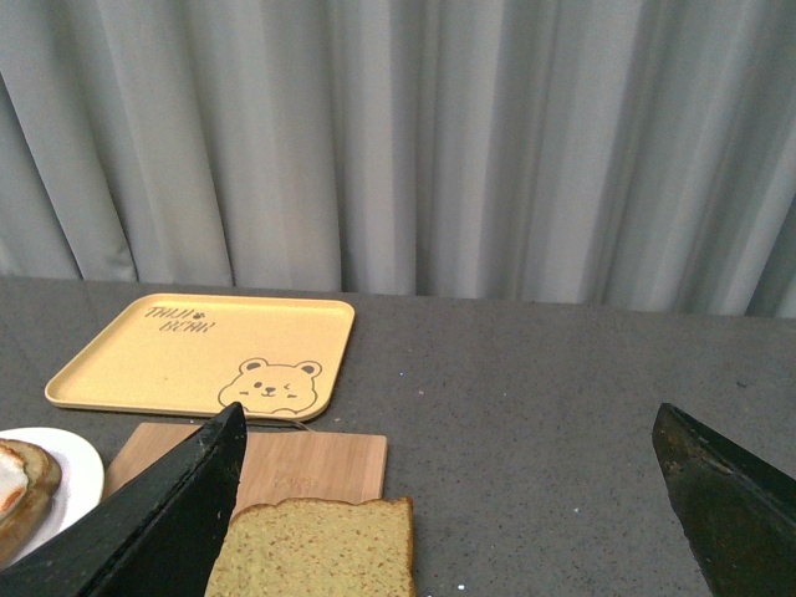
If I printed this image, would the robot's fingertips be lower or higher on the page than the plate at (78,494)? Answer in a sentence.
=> In the image, the robot's fingertips appear higher than the plate at (78,494).
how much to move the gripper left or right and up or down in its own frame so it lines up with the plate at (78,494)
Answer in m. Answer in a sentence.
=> Move the gripper 0.265 meters left and 0.259 meters down.
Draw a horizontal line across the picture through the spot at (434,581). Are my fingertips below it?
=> No.
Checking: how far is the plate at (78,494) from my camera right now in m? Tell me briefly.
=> 0.394 meters from the camera.
